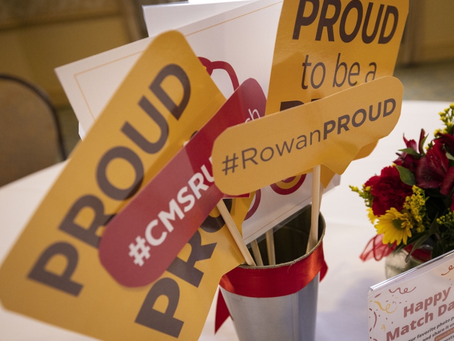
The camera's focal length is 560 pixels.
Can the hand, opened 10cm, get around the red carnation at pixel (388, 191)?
yes
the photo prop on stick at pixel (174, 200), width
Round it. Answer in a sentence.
That'd be about 6cm.
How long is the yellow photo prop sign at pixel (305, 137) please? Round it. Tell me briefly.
close to 21cm
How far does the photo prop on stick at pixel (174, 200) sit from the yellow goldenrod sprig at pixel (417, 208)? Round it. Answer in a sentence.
It's about 30cm.
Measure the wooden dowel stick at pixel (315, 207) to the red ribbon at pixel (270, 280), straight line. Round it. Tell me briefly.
10cm or so.
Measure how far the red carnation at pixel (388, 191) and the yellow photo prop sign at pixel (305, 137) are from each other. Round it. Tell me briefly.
approx 18cm
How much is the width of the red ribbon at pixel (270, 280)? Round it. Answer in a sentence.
It's about 3cm across.
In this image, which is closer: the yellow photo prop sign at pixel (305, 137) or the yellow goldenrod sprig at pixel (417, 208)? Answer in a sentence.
The yellow photo prop sign is in front.
